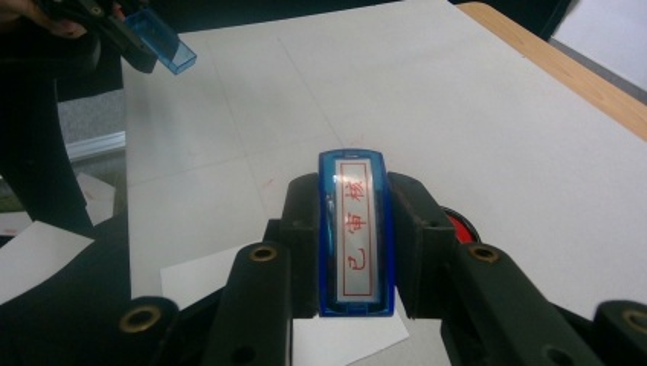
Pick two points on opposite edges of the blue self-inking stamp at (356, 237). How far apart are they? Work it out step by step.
Actual size ≈ 4.4 cm
Opposite edges: (356, 150), (356, 314)
Size in pixels = 314 − 150 = 164 px
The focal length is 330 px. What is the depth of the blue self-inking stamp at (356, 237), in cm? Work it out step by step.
Distance from the camera = focal length × actual size / size in pixels = 330 × 4.4 / 164 = 8.9 cm
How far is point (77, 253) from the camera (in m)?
0.283
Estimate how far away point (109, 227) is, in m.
0.331
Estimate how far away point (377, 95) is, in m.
0.381
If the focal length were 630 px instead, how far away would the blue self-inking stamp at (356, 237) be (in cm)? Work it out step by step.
Distance from the camera = focal length × actual size / size in pixels = 630 × 4.4 / 164 = 16.9 cm
